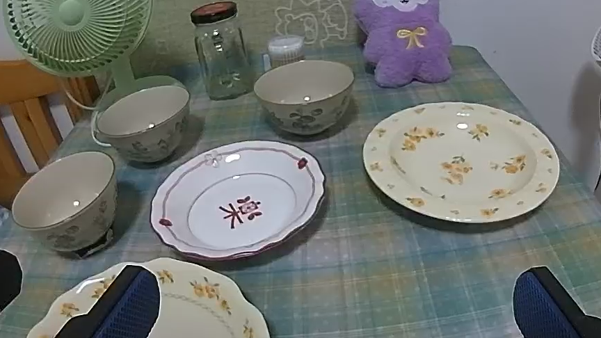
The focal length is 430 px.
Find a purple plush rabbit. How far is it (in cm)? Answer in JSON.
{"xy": [394, 5], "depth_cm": 61.2}
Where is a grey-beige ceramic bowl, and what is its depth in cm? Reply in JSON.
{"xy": [293, 90], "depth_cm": 55.7}
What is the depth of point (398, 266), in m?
0.354
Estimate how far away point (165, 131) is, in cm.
47.3
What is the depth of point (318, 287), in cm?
34.3
